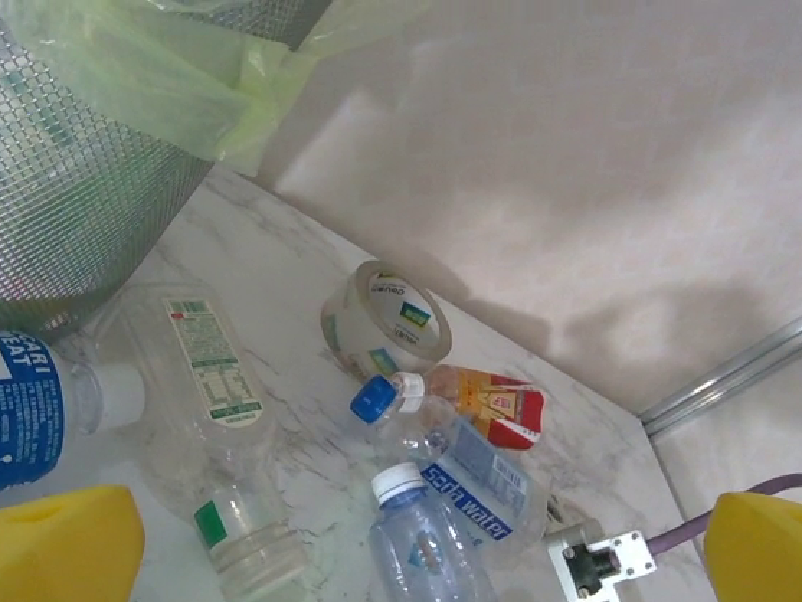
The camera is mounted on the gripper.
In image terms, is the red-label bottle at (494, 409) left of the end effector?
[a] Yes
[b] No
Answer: b
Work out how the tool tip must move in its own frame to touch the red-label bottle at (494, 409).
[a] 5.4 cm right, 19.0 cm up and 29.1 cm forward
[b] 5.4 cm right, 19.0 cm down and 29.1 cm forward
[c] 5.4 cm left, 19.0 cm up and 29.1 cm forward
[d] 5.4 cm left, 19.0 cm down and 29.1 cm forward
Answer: b
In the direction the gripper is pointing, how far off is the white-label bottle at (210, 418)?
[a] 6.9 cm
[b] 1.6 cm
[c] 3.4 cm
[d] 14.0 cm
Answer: d
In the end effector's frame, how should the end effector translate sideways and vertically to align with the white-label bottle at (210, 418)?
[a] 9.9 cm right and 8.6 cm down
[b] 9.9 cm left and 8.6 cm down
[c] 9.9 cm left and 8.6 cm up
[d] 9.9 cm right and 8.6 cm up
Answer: b
